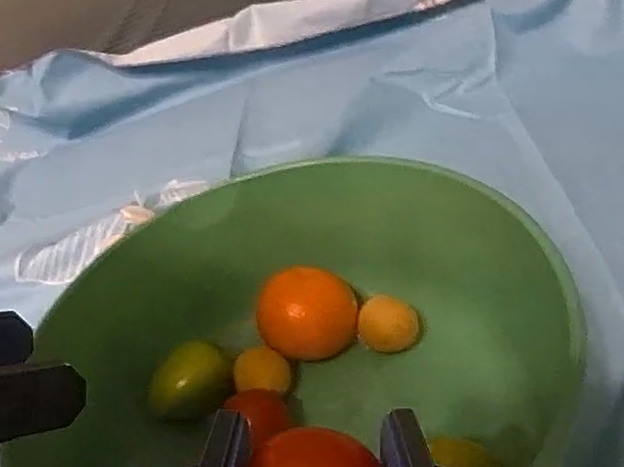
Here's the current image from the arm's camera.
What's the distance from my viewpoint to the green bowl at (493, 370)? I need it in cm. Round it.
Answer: approximately 22 cm
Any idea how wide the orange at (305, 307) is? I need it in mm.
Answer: approximately 46 mm
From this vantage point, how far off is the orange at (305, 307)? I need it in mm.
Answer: approximately 251 mm
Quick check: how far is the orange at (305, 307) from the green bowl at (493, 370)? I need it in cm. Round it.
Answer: approximately 9 cm
